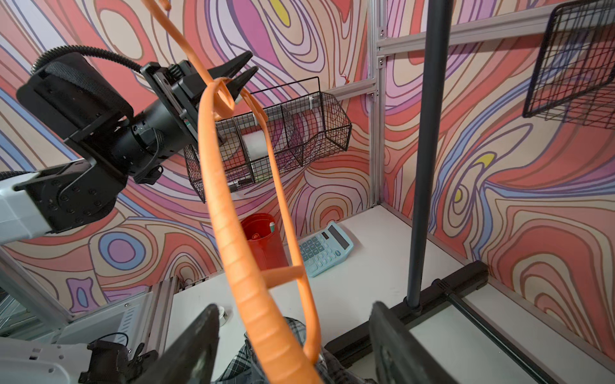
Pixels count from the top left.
Would you say the red cup is left or right of the gripper? My answer: left.
In the direction the gripper is pointing, how far off is the red cup? Round it. Roughly 33 cm ahead of the tips.
